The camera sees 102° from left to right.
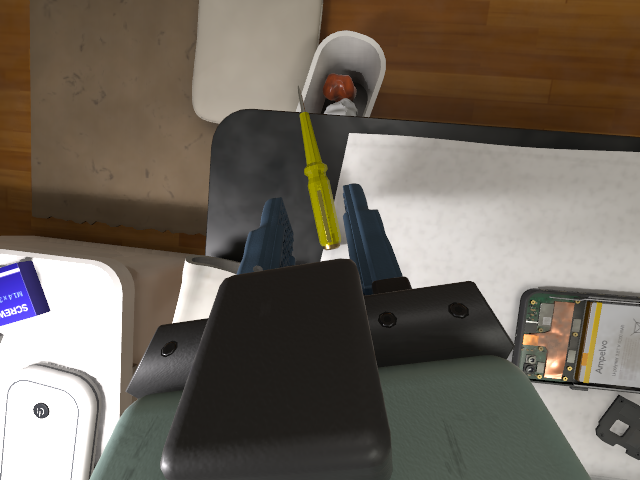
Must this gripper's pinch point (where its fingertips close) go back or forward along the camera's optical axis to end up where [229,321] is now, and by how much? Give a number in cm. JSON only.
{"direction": "back", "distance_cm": 10.8}

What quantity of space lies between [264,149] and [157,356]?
0.570 ft

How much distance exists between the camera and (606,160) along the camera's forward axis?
0.615 feet

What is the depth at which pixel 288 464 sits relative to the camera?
32 mm

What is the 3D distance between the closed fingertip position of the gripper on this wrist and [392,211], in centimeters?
7.5

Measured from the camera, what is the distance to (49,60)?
1.584ft

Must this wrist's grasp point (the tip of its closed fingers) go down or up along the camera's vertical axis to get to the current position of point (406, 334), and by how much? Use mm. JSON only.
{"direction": "down", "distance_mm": 41}

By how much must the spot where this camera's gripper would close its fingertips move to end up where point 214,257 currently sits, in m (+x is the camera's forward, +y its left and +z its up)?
(0.049, 0.082, -0.032)

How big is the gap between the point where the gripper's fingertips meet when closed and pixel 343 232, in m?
0.056

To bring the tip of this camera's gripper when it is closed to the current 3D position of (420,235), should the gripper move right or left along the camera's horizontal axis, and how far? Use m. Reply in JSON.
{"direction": "right", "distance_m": 0.081}

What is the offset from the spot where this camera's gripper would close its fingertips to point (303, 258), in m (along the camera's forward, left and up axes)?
(0.058, 0.012, -0.033)

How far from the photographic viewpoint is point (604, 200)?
19.1 cm

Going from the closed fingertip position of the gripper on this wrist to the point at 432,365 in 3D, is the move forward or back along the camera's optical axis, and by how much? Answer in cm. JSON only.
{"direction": "back", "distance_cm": 10.0}

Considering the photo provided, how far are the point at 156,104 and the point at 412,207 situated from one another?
0.511 metres

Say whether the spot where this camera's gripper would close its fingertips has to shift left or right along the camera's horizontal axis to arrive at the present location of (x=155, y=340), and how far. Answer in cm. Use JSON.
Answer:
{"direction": "left", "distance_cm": 4.6}

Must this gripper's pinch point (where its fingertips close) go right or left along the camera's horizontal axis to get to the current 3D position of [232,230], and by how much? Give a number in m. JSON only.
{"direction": "left", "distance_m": 0.072}

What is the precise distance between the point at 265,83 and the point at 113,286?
14.07 inches

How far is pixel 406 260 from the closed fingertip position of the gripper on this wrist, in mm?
93

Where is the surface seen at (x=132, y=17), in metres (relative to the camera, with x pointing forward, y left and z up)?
(0.463, 0.335, 0.397)

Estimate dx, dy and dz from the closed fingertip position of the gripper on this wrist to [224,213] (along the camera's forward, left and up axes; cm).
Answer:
(6.0, 7.8, 0.4)
